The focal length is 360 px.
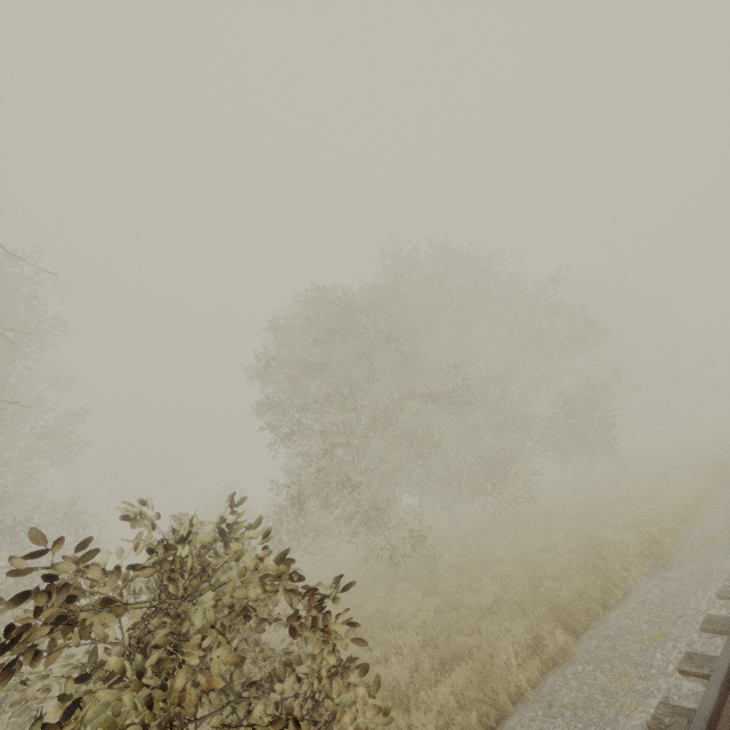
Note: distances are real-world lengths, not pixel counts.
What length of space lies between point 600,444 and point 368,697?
16785 millimetres

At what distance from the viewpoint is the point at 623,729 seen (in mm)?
3475

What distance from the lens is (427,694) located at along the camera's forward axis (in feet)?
17.7

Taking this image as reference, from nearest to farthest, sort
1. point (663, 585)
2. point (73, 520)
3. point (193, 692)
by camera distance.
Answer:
point (193, 692)
point (663, 585)
point (73, 520)

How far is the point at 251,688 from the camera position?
12.7ft

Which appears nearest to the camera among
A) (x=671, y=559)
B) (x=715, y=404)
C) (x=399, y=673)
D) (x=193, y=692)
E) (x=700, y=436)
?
(x=193, y=692)

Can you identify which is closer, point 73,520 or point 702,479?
point 702,479

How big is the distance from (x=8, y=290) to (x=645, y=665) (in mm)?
21840

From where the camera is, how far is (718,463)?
39.5 ft

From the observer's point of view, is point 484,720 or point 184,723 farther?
point 484,720

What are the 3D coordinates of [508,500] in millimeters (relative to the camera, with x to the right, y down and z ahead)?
(5586, 5274, 14242)

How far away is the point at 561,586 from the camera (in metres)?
8.03

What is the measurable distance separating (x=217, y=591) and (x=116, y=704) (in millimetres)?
1340

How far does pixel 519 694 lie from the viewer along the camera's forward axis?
505 centimetres

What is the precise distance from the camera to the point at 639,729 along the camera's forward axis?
3410mm

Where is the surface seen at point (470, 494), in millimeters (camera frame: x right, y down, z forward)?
(4442, 5451, 15367)

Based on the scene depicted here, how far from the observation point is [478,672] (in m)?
4.89

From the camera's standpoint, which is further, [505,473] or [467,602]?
[505,473]

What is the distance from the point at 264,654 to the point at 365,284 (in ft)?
58.0

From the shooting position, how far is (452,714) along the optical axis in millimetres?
4781

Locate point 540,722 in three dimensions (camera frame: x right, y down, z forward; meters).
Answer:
(1.92, 3.93, 4.01)
